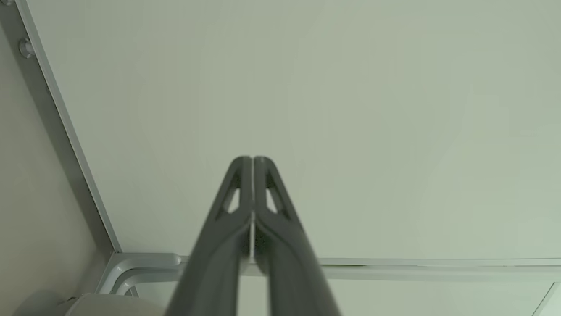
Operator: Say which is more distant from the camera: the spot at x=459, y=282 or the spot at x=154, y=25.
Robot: The spot at x=459, y=282.
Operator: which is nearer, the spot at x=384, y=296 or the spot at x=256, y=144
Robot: The spot at x=256, y=144.
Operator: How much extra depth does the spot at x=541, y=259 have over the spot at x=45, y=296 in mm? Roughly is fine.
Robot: 182 millimetres.
